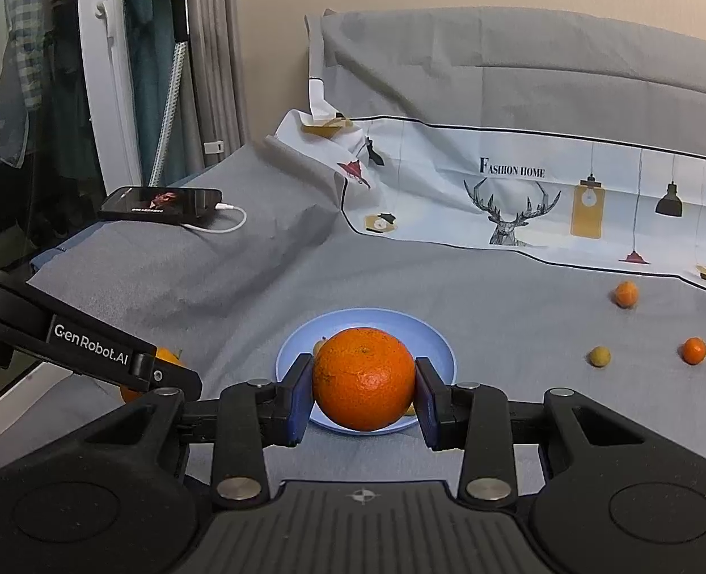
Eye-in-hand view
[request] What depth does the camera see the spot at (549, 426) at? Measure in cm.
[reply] 8.1 cm
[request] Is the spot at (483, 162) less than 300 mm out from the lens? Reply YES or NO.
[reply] NO
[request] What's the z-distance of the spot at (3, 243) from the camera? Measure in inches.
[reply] 47.0 in
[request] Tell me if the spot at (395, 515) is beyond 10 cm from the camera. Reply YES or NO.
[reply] NO
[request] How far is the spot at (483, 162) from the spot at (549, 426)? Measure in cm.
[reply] 74.7 cm
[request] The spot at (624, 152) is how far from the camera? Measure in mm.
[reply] 630 mm
